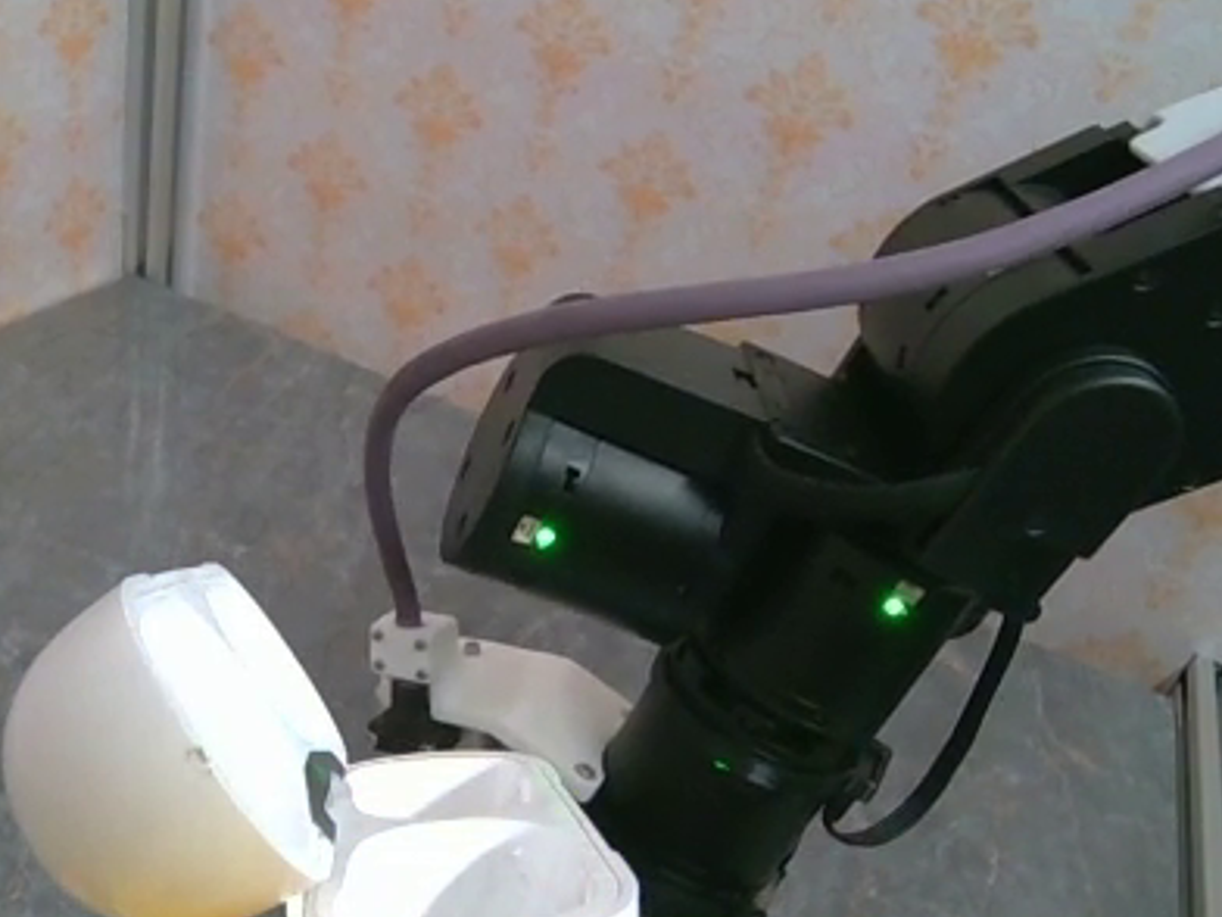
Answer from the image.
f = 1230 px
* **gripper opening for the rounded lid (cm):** 1.9
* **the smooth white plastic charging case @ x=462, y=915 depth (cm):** 7.2
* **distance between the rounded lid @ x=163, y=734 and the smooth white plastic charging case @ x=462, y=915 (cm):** 2.1
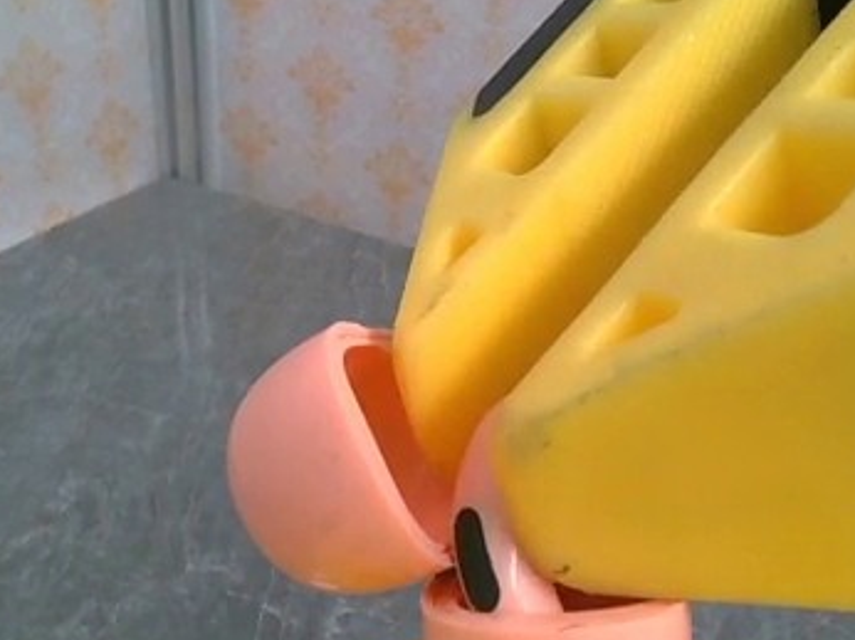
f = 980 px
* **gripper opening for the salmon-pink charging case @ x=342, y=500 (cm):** 1.5
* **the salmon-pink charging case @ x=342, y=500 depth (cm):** 6.7
